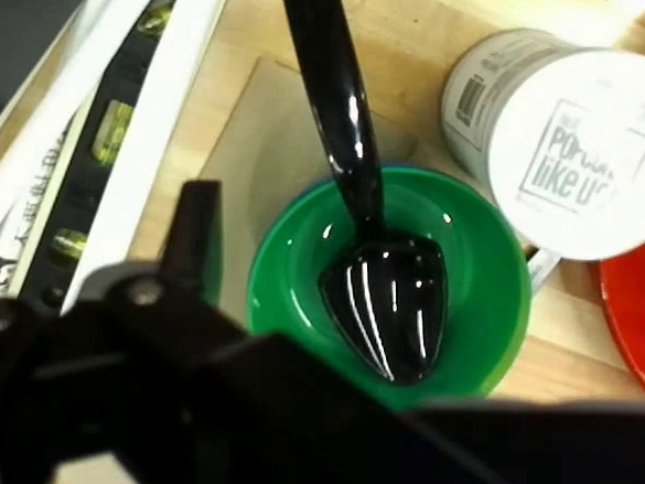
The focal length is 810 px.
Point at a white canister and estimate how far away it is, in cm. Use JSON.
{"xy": [568, 117], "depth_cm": 29.3}
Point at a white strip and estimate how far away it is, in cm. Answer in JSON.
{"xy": [83, 71], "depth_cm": 33.5}
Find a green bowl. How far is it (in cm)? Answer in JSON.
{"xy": [436, 208], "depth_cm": 36.5}
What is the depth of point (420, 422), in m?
0.083
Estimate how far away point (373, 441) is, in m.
0.079
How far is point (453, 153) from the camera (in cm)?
36.4
